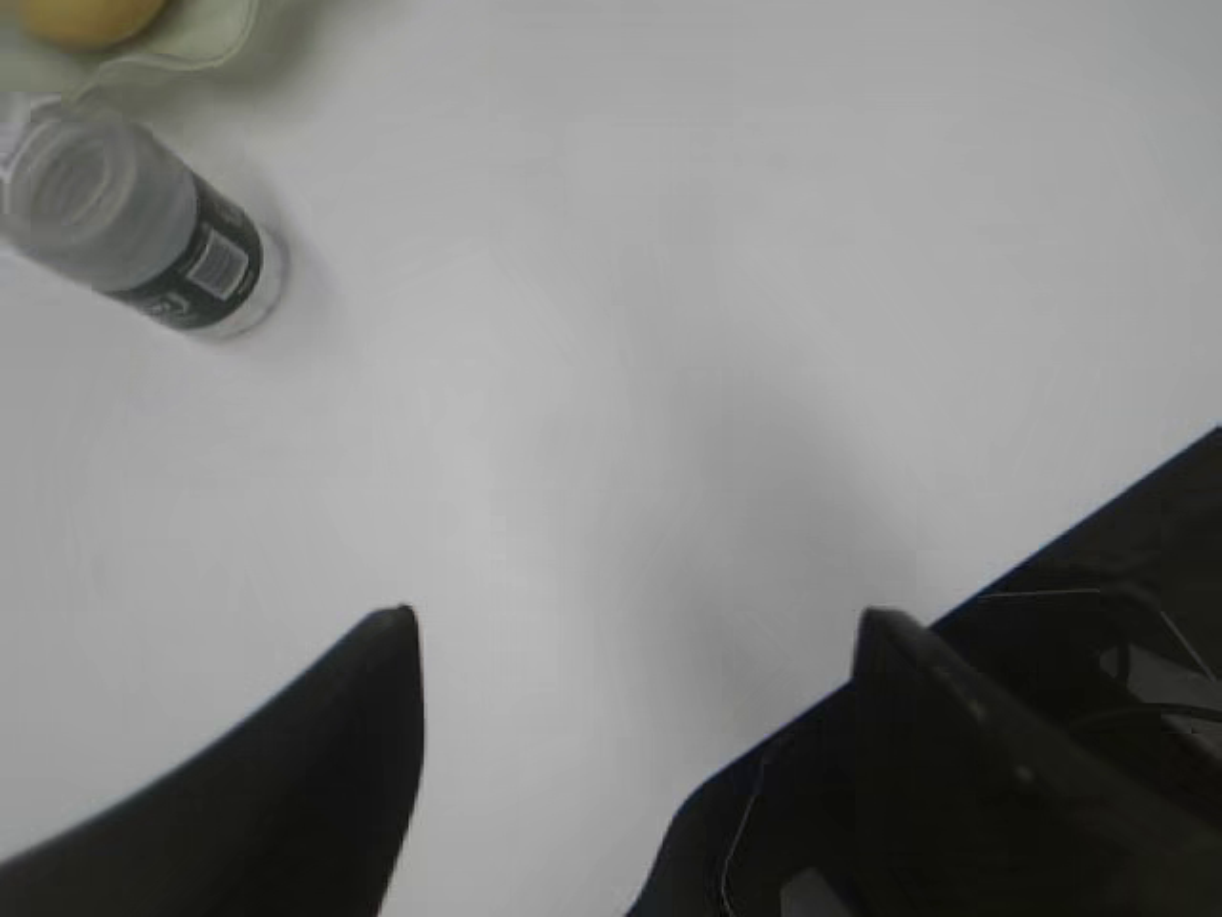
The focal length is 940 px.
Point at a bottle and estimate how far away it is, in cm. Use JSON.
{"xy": [104, 205], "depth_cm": 30.6}
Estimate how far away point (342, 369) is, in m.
0.41
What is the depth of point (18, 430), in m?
0.41
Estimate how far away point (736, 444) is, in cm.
38.8
